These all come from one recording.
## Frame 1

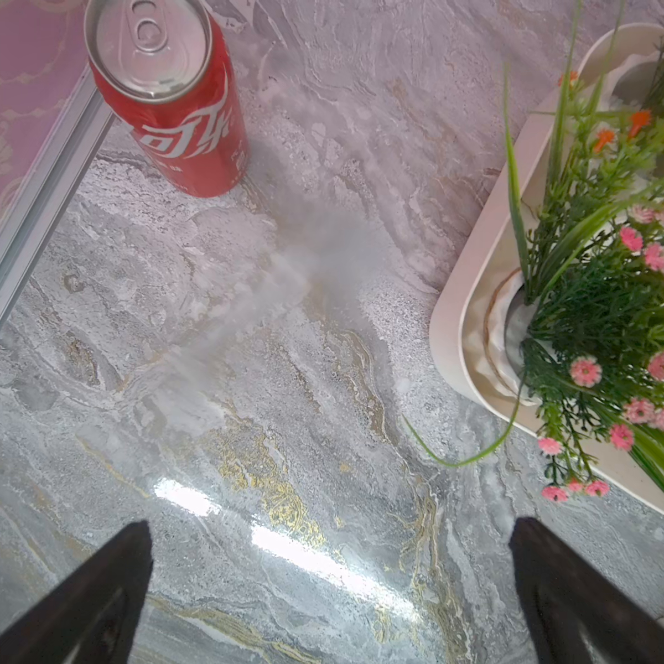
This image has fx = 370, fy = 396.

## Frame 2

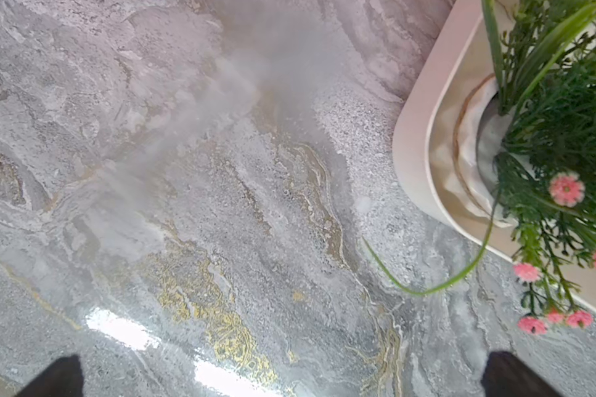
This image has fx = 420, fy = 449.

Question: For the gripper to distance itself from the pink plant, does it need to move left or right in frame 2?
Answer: left

